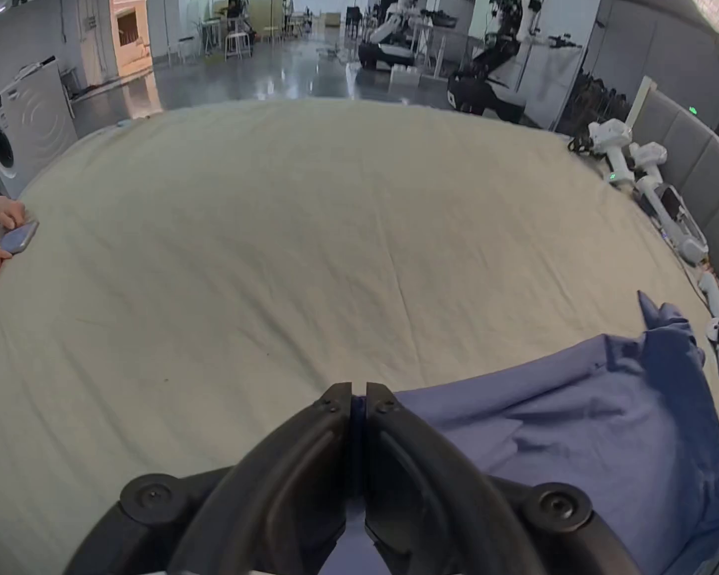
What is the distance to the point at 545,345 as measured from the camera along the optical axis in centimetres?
24.5

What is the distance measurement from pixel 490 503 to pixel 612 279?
446 mm

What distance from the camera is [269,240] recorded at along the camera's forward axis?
0.293 metres

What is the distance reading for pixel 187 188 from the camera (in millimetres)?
340

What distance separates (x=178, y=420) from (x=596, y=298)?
0.476 meters

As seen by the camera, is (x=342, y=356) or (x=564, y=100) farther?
(x=564, y=100)

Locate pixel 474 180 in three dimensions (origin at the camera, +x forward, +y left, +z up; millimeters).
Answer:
(417, -189, 174)

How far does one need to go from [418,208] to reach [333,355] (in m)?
0.225

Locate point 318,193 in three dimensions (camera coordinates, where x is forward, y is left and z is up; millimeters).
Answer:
(351, 53, 122)

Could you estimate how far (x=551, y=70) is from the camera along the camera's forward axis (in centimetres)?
173.3

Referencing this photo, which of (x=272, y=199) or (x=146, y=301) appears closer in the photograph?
(x=146, y=301)

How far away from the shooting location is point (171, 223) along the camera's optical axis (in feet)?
0.972

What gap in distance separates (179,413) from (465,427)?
21.7cm

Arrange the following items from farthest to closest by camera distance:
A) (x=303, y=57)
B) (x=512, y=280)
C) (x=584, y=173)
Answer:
(x=303, y=57) > (x=584, y=173) > (x=512, y=280)

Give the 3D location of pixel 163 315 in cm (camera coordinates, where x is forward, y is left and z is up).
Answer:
(22.5, 18.5, -2.9)

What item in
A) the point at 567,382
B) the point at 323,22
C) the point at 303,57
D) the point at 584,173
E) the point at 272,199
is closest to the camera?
the point at 567,382

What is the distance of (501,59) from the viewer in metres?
1.642

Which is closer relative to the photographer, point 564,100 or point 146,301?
point 146,301

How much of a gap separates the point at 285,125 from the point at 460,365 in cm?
52.1

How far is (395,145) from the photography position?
1.515ft

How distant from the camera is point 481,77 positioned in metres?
1.798

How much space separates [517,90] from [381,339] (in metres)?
3.622

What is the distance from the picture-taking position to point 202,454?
164 mm
